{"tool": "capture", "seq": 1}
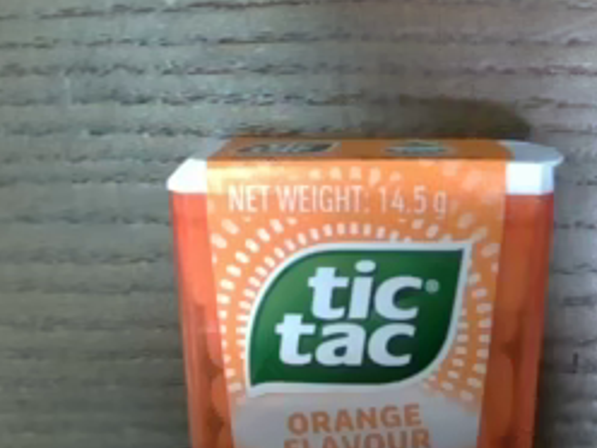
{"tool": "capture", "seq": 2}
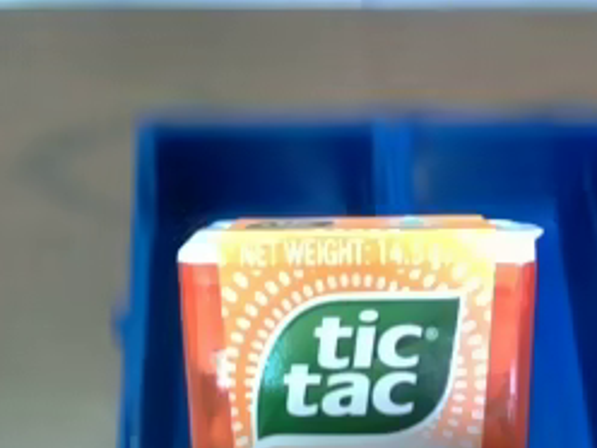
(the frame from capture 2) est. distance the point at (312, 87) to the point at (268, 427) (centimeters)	34.1
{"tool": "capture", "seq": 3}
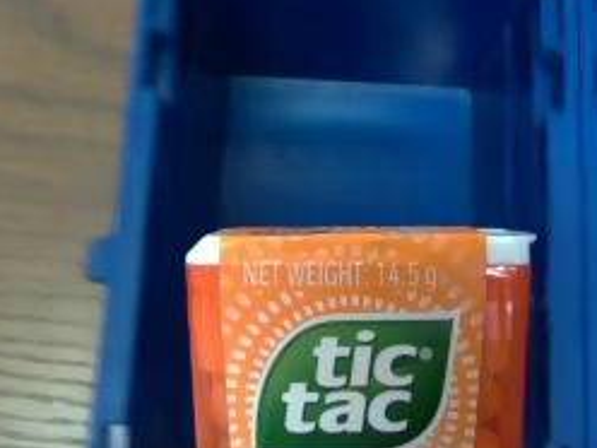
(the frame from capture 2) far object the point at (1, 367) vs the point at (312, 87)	point at (312, 87)
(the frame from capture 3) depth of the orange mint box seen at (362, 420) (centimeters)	8.3
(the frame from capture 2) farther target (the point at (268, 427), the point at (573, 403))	point at (573, 403)
